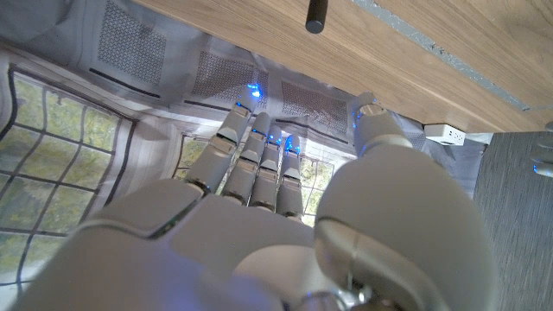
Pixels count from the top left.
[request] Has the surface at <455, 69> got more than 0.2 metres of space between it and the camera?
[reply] yes
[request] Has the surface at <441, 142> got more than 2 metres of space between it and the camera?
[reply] no
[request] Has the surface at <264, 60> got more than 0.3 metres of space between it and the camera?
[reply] yes
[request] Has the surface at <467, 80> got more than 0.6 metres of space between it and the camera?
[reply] no
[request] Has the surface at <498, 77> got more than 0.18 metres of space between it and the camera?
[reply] yes
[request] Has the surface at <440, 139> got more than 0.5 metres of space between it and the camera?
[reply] yes
